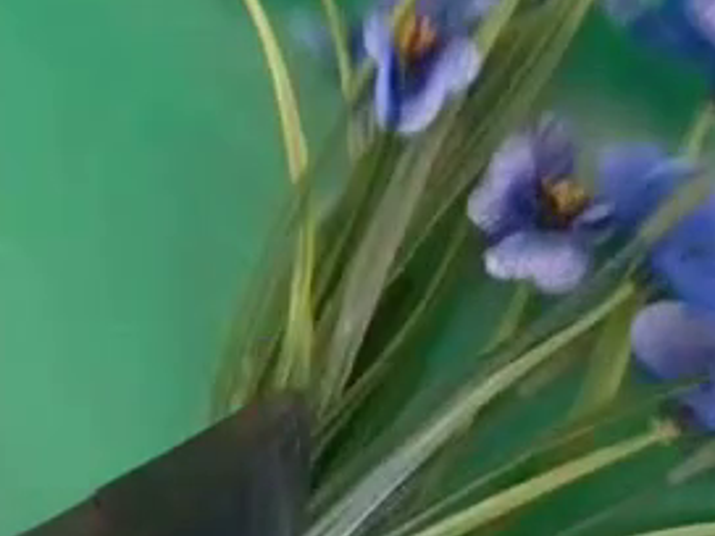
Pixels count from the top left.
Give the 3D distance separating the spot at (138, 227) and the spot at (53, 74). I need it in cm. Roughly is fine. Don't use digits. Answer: Four centimetres
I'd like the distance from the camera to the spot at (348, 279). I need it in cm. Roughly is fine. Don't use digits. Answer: Fifteen centimetres
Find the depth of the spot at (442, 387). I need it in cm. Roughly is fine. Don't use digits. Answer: Fifteen centimetres
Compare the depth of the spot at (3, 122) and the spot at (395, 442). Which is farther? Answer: The spot at (3, 122)
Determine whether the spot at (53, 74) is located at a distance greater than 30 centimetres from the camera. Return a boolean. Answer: False
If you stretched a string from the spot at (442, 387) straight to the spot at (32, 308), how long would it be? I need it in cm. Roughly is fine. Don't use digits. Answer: Eight centimetres
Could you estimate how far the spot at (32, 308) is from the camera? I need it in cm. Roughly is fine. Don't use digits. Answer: Eighteen centimetres
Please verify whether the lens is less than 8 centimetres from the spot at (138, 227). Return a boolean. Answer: False
